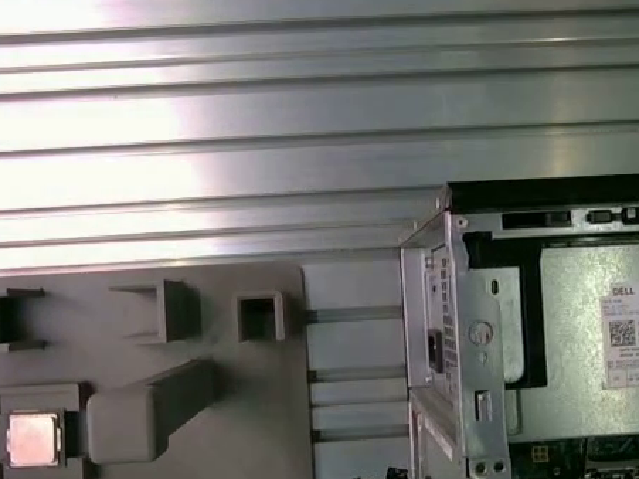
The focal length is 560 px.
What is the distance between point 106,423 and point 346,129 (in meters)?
0.244

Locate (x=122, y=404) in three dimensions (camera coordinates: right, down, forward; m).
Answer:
(-0.081, 0.068, 0.230)

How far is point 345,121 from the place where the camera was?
0.391 m

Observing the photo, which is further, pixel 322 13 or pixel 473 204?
pixel 322 13

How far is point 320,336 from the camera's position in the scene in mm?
375

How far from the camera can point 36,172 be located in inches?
15.55

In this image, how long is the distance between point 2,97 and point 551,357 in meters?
0.389

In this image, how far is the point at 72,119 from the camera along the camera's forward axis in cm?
39.8

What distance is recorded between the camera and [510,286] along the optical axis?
20.6 centimetres

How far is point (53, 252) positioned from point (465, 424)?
12.07 inches

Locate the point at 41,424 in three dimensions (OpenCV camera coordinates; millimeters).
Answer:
(-176, 117, 354)

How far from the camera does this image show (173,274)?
380 millimetres

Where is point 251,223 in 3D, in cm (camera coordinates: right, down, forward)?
(-4.6, -1.1, 38.6)

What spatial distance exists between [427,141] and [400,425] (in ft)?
0.637

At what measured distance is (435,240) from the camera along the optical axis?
299 millimetres

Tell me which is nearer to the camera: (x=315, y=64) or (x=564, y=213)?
(x=564, y=213)

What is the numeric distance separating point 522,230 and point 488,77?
214mm

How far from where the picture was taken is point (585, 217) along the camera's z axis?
21.0cm

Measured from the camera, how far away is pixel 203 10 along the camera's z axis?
1.322ft

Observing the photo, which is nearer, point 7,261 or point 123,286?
point 123,286

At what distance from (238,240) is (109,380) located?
125mm

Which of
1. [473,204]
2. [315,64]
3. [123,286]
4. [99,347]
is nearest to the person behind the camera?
[473,204]

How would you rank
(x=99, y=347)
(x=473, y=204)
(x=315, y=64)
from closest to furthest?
(x=473, y=204) < (x=99, y=347) < (x=315, y=64)
